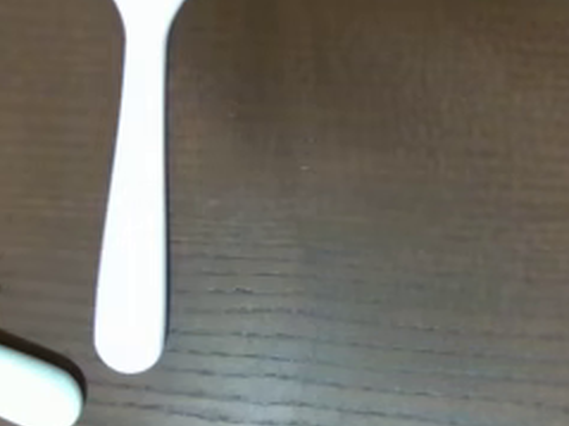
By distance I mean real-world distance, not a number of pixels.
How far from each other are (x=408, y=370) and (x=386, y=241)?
0.042 m

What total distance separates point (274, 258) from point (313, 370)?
1.49 inches

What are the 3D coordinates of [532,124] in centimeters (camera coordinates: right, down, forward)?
(7.5, -2.6, 23.4)

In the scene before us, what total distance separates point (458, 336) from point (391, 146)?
63mm

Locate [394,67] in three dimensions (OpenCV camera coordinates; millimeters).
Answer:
(33, -43, 235)

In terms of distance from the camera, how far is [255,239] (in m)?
0.242

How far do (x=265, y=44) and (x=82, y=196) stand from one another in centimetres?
7.3

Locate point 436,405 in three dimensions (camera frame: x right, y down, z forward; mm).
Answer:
(49, 62, 242)

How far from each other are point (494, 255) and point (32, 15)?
0.515 ft

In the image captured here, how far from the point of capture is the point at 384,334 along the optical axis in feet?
0.792

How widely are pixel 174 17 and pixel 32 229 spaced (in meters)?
0.078

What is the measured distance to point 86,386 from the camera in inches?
9.78

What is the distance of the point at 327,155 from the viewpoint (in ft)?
0.782

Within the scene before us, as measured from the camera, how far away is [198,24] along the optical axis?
9.36 inches

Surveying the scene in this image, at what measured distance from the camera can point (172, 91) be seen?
240 millimetres

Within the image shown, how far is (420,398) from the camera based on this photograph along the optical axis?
24.2cm

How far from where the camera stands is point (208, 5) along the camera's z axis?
237 millimetres

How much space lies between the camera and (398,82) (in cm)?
23.5
